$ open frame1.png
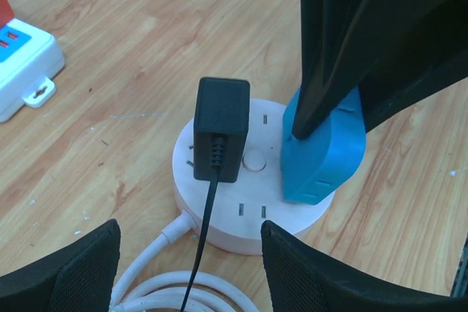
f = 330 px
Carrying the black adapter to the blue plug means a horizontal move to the right in the frame.
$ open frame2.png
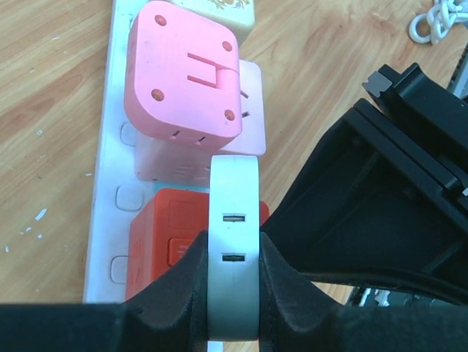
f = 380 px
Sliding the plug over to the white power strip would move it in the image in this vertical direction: down.
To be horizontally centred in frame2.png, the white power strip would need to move right.
